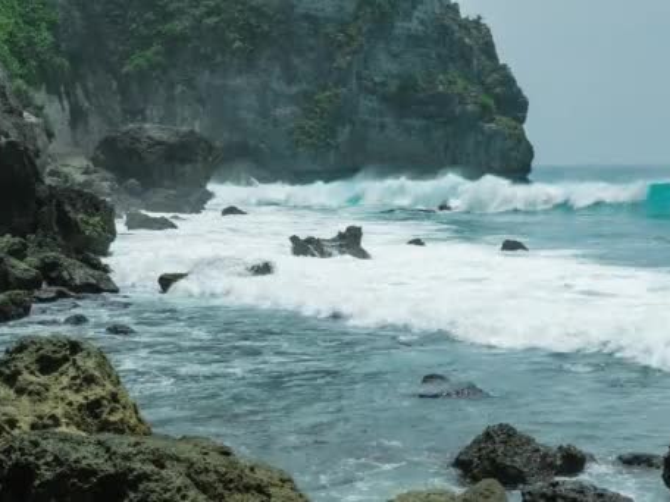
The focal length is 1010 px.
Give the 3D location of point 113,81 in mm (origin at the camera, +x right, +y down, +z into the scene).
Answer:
(-15526, -11923, 71358)

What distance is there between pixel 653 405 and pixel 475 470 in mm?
3870

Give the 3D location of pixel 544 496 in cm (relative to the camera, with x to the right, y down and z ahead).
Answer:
(173, 203, 828)

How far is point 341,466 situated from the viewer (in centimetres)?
1014

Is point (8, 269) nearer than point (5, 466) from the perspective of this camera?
No

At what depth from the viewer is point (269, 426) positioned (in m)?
11.7

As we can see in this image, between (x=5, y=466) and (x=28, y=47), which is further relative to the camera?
(x=28, y=47)

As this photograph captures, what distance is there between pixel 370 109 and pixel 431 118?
185 inches

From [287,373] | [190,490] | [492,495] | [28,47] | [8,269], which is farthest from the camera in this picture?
[28,47]

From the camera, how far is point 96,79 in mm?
69757

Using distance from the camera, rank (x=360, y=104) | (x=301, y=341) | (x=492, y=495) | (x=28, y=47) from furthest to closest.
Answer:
1. (x=360, y=104)
2. (x=28, y=47)
3. (x=301, y=341)
4. (x=492, y=495)

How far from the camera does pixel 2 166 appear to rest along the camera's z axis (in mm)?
25535

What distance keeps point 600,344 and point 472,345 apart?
212 centimetres

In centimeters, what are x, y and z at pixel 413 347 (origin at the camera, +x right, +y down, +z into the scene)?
(132, 162, 1692)

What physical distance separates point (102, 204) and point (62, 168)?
15.4 metres

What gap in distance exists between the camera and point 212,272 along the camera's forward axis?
2457 centimetres

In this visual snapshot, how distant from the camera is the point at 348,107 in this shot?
73.9 metres

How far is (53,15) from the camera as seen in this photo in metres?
65.6

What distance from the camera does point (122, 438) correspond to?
19.7ft

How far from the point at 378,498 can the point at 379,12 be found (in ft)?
223

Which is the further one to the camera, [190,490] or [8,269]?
[8,269]

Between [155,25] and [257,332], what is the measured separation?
58484 millimetres

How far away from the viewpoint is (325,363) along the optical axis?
15581 mm
